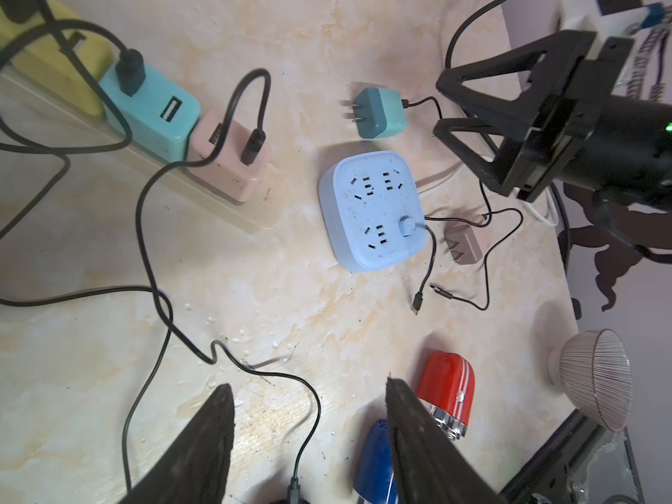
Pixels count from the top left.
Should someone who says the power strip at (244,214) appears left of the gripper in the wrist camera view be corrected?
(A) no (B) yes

(A) no

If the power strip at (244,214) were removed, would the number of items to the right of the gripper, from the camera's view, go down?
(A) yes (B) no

(B) no

